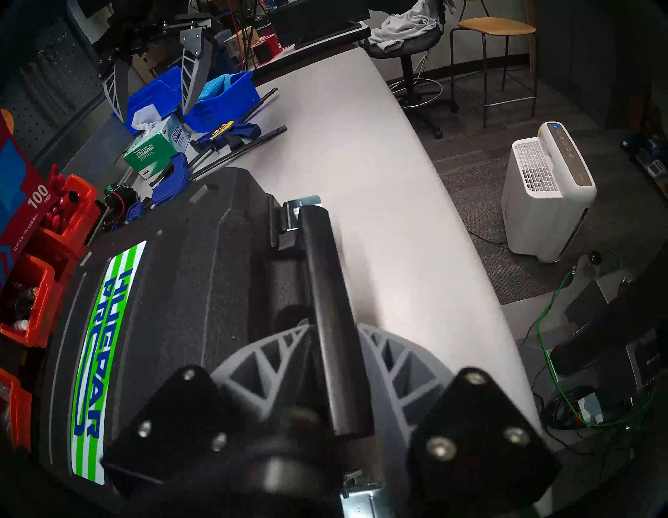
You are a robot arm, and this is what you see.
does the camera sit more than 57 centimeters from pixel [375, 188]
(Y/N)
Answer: N.
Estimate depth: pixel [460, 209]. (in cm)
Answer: Around 129 centimeters.
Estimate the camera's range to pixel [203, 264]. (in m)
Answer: Around 0.13 meters.
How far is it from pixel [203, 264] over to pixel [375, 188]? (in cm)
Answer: Around 21 centimeters.
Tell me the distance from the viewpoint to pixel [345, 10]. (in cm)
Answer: Around 68 centimeters.
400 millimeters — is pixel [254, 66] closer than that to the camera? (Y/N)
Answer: N.
